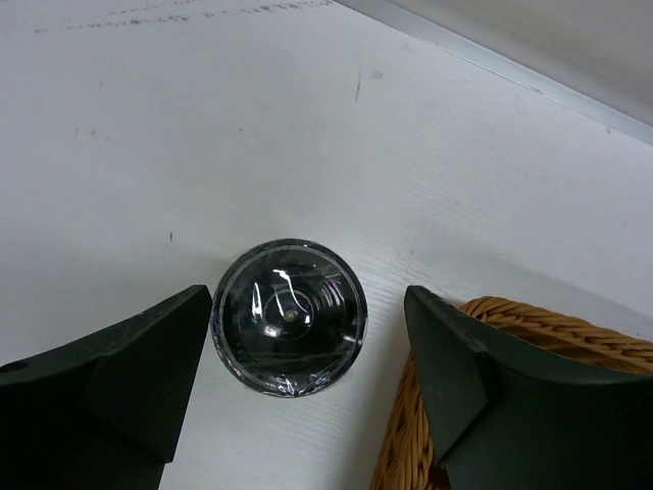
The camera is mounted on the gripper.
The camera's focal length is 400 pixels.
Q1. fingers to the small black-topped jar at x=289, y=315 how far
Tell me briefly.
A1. 13 millimetres.

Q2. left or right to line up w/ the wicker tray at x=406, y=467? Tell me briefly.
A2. Right.

